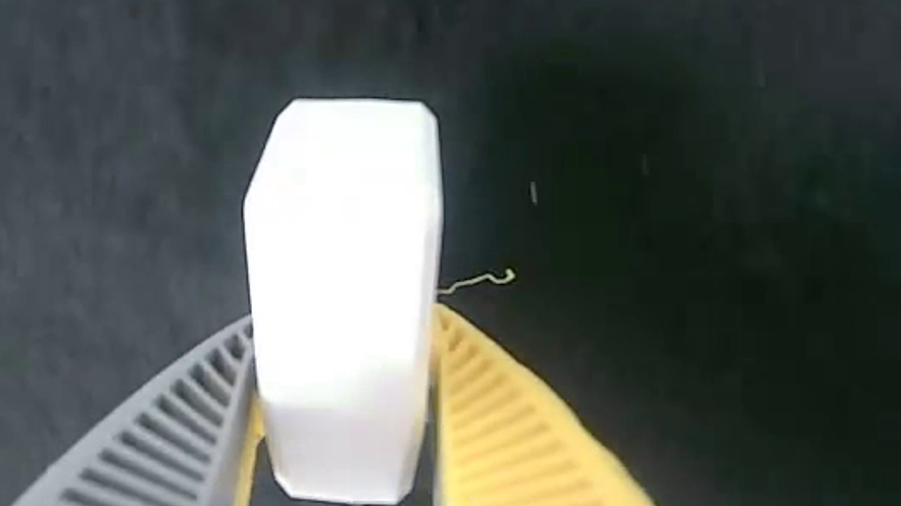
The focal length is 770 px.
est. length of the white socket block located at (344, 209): 60 millimetres.
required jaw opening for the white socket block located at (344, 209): 25 millimetres.
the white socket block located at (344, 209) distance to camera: 99 millimetres.
